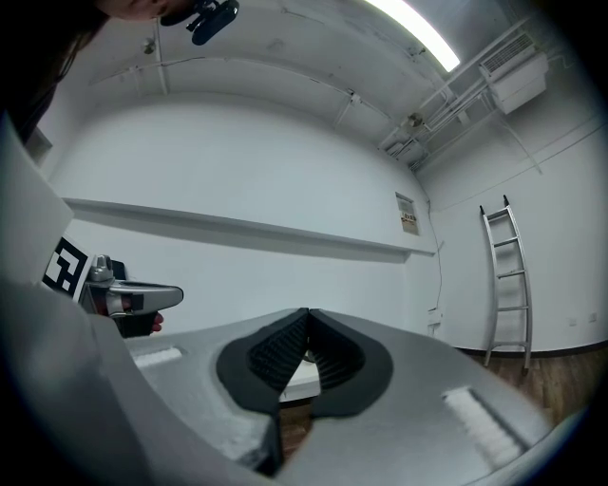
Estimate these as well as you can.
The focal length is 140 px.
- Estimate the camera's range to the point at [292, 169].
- 98.8 cm
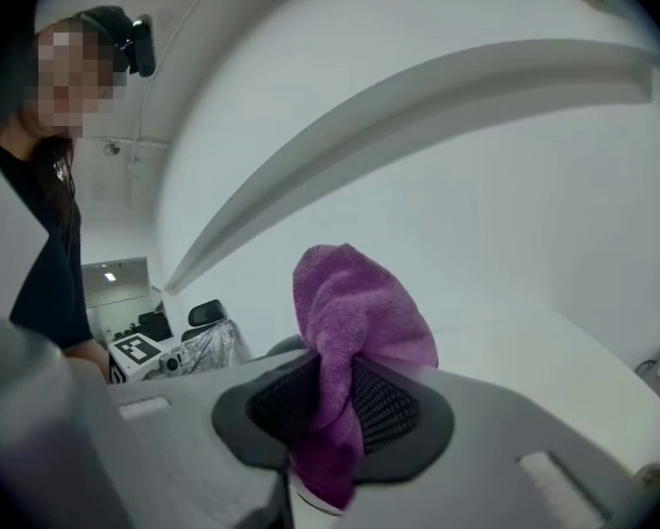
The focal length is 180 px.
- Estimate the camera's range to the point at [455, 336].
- 44.1 cm
